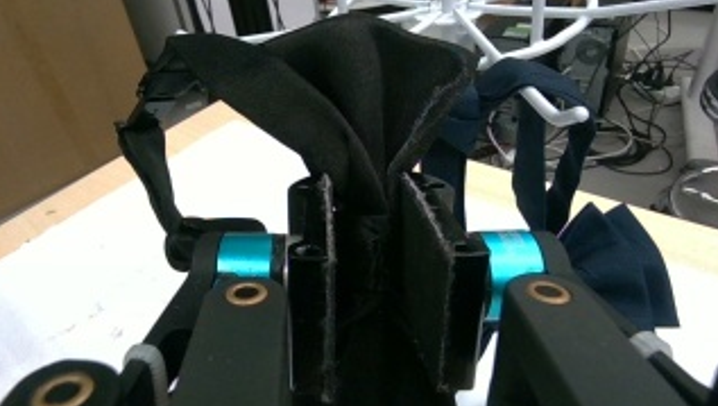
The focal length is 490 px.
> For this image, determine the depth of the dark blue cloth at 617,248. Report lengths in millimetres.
193 mm.
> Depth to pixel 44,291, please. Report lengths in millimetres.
That's 379 mm.
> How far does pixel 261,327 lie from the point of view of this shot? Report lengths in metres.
Approximately 0.061 m.
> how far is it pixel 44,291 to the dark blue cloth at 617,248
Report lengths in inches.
Estimated: 15.9 in.
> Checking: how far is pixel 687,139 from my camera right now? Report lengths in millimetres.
It's about 1468 mm away.
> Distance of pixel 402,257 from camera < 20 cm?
Yes
